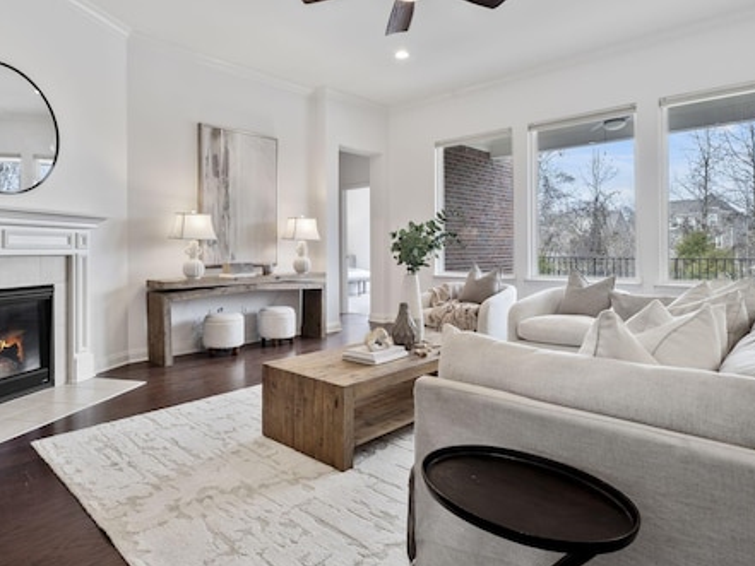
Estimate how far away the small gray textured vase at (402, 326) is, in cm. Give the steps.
Edge pixels: (403, 302), (408, 351)
True size: about 30.6 cm
Size in the image = sqrt((408 - 403)^2 + (351 - 302)^2) = 49 px
Focal length: about 480 px
Depth = focal length * true size / size in the image = 480 * 30.6 / 49 = 299.8 cm
